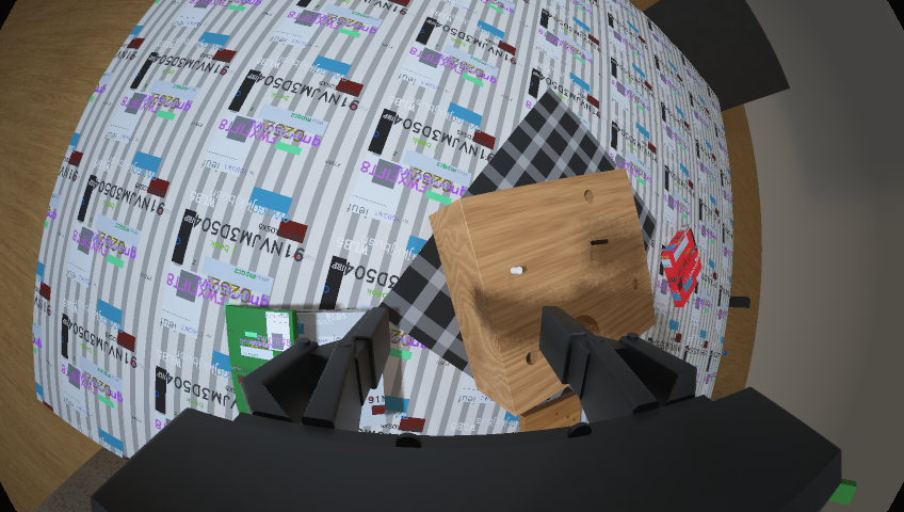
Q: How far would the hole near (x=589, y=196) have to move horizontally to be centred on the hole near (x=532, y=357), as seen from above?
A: 6.3 in
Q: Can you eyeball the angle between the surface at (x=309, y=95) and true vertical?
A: 90°
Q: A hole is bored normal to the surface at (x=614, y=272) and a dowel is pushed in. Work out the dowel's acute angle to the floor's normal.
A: 0°
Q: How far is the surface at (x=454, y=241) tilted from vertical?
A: 0°
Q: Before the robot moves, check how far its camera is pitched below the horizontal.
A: 69°
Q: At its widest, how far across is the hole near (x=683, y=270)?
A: 1.8 in
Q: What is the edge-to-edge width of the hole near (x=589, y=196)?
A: 0.5 in
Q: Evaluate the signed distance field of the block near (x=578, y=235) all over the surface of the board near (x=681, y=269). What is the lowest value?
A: 6.2 in
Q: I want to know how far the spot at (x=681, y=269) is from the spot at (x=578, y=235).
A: 13.4 in
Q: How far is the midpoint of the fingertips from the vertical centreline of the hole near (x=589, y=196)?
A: 7.5 in
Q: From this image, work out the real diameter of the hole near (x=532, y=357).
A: 0.5 in
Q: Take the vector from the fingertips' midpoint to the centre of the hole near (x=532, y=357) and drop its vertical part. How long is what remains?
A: 4.1 in
